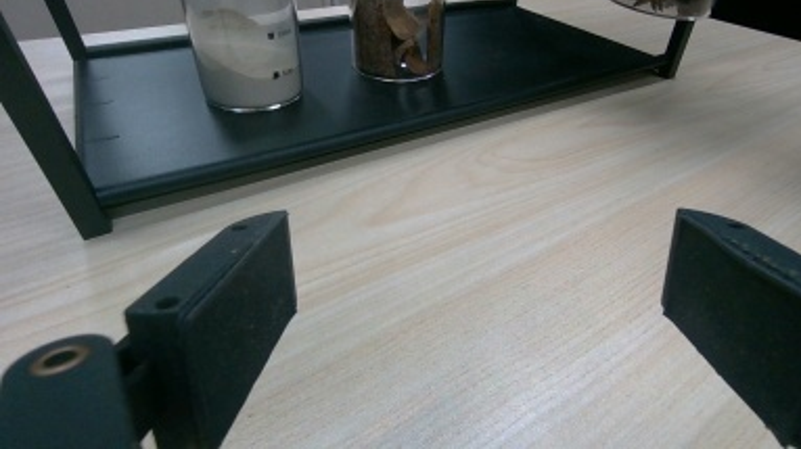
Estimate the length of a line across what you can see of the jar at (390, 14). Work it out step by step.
Physical span ~ 5.8 cm
Endpoints: (352, 14), (442, 14)
Span in the image = 442 - 352 = 90 px
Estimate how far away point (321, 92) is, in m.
0.285
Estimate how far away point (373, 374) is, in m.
0.141
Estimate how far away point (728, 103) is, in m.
0.330
